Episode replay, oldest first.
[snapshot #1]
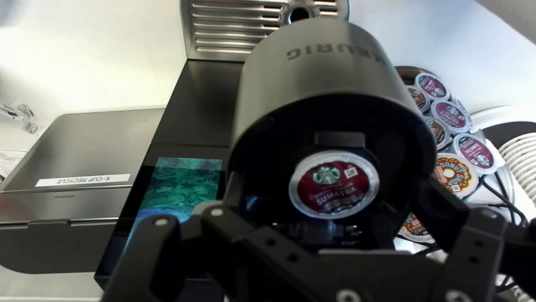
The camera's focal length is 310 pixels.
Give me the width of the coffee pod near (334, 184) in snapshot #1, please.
approximately 50 mm

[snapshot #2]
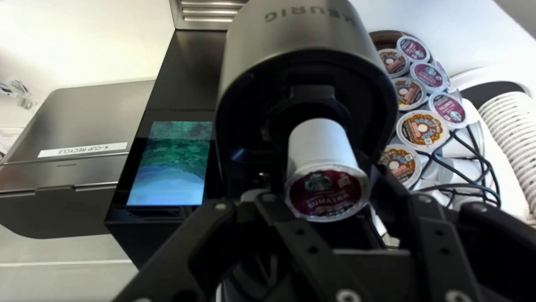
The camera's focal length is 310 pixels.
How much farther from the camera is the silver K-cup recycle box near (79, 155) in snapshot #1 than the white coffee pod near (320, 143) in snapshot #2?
264 mm

